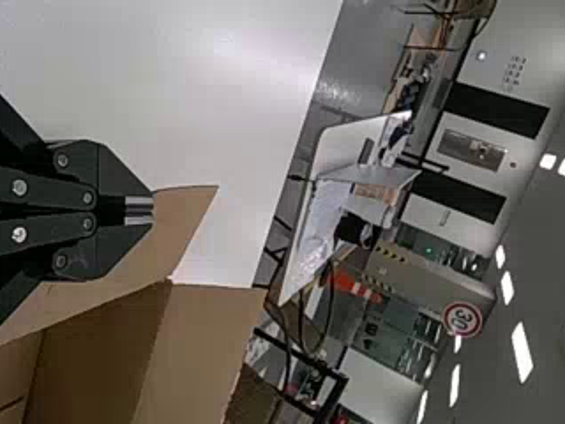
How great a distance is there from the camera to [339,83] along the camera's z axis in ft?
9.999

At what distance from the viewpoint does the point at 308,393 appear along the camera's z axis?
6.273 m

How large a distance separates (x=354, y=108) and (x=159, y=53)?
11.270ft

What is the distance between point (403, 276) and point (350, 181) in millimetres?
7684

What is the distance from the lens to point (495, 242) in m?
9.693

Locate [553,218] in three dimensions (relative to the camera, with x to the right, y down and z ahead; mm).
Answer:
(4469, 103, 5989)

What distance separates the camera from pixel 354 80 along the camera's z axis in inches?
128.61

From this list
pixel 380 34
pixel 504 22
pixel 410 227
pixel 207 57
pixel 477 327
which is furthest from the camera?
pixel 410 227

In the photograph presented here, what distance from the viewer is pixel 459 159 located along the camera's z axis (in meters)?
9.795

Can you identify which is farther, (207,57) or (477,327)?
(477,327)

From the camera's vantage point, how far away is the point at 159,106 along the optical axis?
33.9 cm

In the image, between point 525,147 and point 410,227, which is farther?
point 410,227

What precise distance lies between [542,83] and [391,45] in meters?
7.134

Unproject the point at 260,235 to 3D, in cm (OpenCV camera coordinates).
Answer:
(-3.4, 3.8, 61.9)

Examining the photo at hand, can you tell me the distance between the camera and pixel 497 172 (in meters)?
9.412

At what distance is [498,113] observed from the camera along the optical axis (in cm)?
915.7

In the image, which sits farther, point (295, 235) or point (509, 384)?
point (509, 384)

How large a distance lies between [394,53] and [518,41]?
687.8cm

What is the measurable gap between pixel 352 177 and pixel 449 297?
302.77 inches

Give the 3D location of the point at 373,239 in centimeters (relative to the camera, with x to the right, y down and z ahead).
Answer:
(39.2, 11.8, 162.4)

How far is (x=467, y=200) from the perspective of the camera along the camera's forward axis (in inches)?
388.30

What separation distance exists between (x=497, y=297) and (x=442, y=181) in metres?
3.700

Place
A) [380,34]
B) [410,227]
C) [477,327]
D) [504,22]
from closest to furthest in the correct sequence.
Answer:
[380,34] < [477,327] < [504,22] < [410,227]
